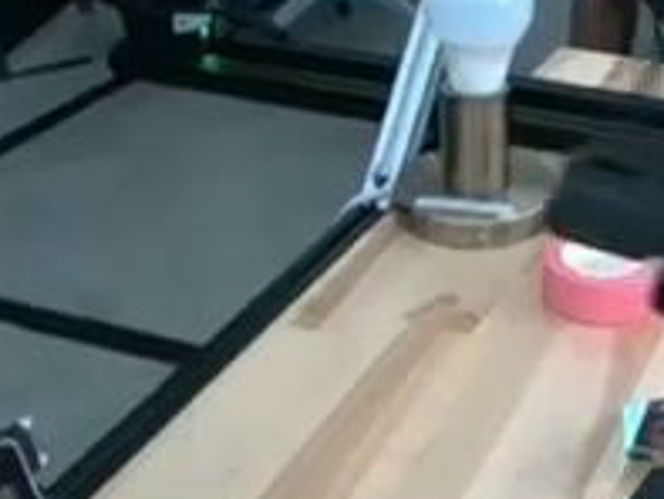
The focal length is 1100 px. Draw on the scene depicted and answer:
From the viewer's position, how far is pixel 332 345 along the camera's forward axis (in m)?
0.56

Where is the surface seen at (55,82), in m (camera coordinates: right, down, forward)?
(-0.696, -0.433, 3.237)

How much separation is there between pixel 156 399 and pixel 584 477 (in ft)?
0.66

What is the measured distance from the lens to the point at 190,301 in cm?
220.6

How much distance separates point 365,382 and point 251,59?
395mm

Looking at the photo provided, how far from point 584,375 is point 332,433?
0.12 meters

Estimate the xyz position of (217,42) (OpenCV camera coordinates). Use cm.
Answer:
(-7.6, -15.0, 86.5)

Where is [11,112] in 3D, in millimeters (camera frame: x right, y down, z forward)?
(-767, -333, 3085)

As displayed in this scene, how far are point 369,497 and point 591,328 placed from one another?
0.520 ft

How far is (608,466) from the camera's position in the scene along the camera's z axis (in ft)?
1.49

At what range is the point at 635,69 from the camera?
2.664 ft

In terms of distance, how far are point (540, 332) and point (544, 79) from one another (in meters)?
0.32

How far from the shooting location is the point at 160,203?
2574mm

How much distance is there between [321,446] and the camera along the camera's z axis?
48.9 cm

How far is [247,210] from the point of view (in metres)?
2.51

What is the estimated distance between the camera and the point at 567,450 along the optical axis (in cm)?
46.7

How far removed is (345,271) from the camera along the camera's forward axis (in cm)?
61.7
